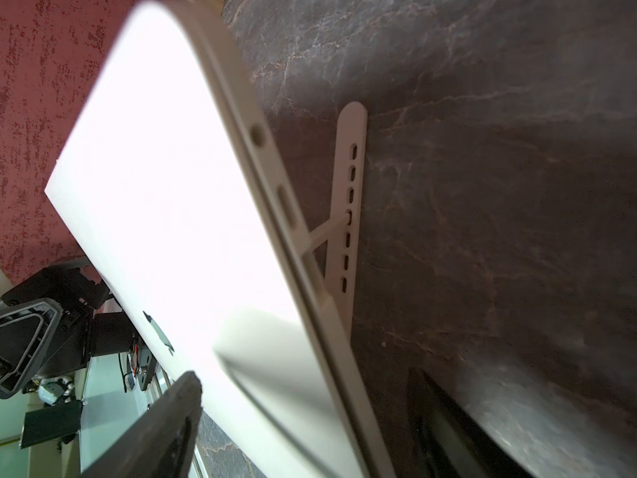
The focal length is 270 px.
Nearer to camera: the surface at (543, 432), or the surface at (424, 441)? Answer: The surface at (424, 441), it seems.
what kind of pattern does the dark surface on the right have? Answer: marble-like veins
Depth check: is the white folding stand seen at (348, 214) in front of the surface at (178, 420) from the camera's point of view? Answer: No
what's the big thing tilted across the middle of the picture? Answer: it's a flat white panel that looks like part of a stand.
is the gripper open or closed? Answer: it's open
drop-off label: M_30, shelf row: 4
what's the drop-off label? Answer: M_30
